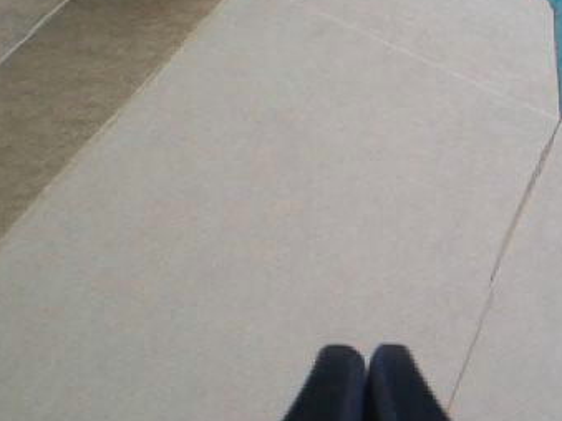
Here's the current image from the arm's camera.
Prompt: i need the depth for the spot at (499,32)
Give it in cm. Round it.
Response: 44 cm

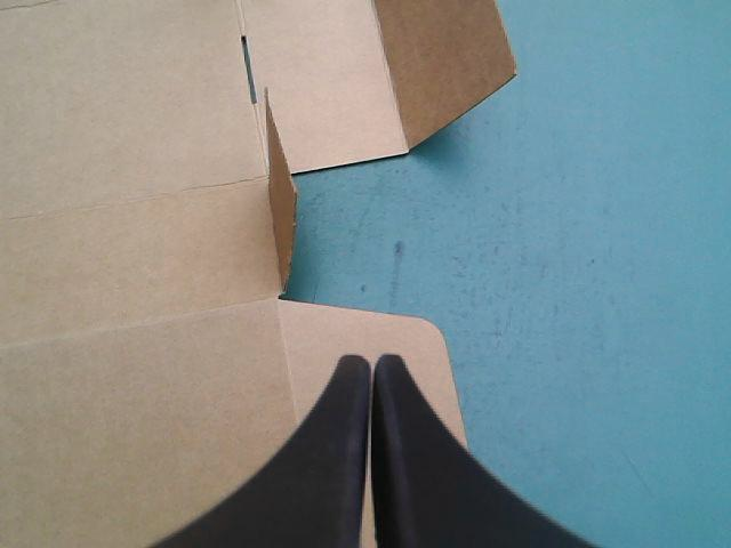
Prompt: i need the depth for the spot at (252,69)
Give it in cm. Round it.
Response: 44 cm

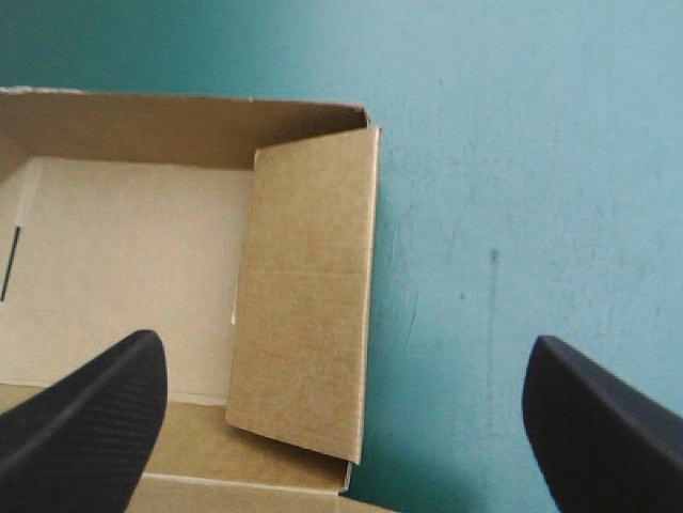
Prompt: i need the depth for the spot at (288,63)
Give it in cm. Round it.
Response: 44 cm

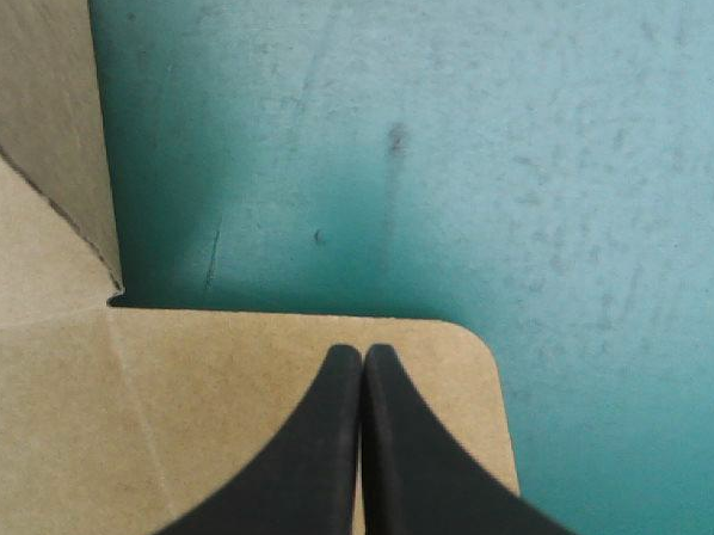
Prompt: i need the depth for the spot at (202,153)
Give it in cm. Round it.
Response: 18 cm

